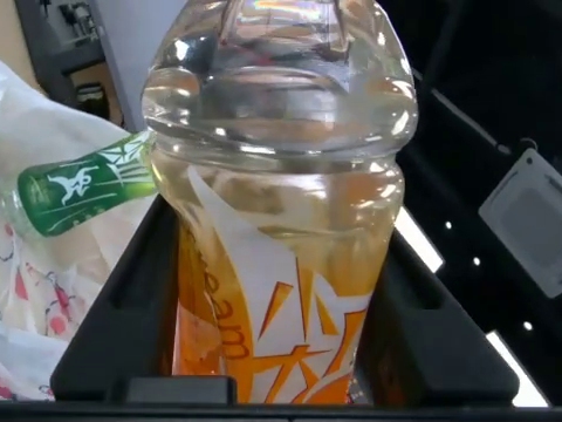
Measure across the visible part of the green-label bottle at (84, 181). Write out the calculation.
Physical span ≈ 5.6 cm
Edges: (77, 160), (95, 215)
Span in the image = √((95 - 77)² + (215 - 160)²) = 58 px
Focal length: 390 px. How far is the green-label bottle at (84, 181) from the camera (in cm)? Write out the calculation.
Depth = focal length · physical span / span in the image = 390 · 5.6 / 58 = 37.7 cm
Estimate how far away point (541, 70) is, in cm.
238.0
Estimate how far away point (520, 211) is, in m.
2.63
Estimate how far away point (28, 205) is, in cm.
35.2
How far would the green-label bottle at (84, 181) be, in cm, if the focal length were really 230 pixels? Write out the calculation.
Depth = focal length · physical span / span in the image = 230 · 5.6 / 58 = 22.2 cm
